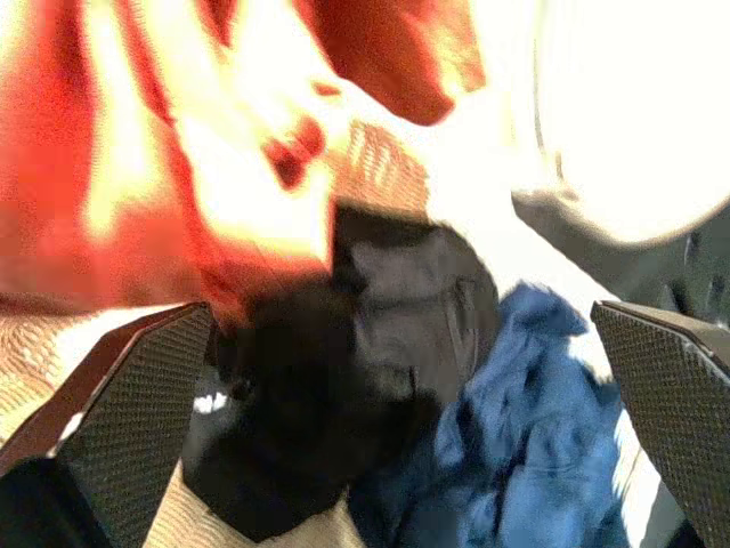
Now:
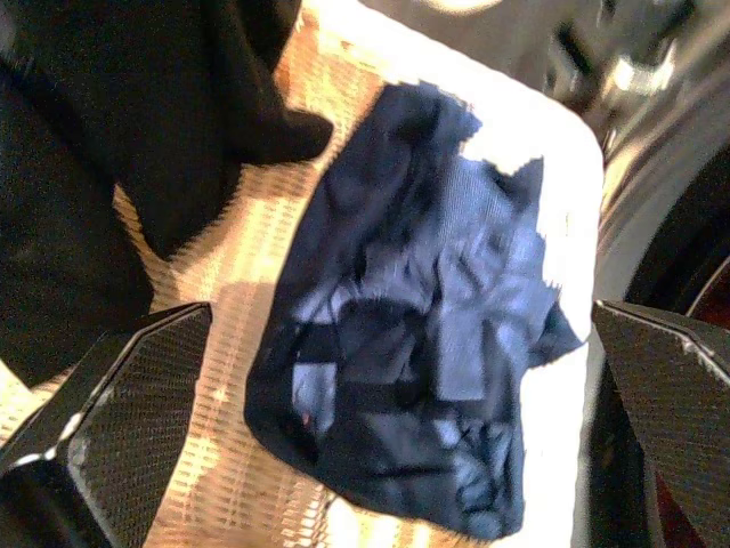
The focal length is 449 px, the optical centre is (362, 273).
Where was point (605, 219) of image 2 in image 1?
hidden
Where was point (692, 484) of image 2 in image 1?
on the gripper
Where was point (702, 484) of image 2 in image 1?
on the gripper
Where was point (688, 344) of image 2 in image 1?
on the gripper
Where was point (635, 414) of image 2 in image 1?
on the gripper
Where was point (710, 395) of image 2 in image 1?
on the gripper
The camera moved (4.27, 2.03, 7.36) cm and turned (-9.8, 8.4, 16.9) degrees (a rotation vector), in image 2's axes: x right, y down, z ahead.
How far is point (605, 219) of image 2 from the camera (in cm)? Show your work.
In image 1: hidden, so can't triangulate
Depth by eye ≈ 21.8 cm
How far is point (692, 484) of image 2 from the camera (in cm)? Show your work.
In image 1: it moves with the camera, so can't triangulate
Depth by eye ≈ 7.5 cm
